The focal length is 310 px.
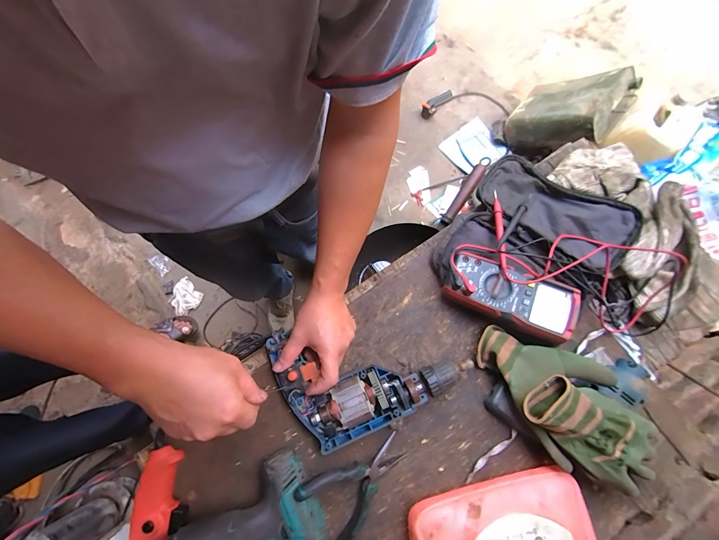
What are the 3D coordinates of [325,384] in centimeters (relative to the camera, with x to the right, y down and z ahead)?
(-4.4, 15.0, 40.5)

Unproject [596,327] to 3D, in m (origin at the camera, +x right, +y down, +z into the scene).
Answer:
(0.365, 0.088, 0.474)

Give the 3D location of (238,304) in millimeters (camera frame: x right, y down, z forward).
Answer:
(-513, 147, 1304)

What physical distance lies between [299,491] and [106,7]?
1.526ft

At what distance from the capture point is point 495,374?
45.3cm

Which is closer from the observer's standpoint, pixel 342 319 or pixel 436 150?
pixel 342 319

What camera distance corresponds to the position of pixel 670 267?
1.521 feet

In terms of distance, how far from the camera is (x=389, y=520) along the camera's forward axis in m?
0.422

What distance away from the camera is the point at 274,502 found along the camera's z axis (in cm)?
37.5

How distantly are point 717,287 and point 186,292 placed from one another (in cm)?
156.1

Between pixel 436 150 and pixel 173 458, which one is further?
pixel 436 150

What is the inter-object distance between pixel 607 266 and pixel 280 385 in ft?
1.651

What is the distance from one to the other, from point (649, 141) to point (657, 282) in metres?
0.917

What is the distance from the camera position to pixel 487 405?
0.447 metres

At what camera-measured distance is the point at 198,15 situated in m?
0.195

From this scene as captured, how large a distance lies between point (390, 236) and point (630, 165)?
0.468m

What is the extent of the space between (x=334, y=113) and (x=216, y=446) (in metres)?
0.465

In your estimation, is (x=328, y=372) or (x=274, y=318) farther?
(x=274, y=318)

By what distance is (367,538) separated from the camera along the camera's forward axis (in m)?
0.417

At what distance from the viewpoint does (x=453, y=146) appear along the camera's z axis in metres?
1.489

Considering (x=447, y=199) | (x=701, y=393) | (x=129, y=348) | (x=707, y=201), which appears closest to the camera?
(x=129, y=348)

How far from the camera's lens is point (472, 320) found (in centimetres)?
48.7

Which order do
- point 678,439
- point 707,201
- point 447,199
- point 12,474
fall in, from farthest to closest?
1. point 447,199
2. point 707,201
3. point 12,474
4. point 678,439
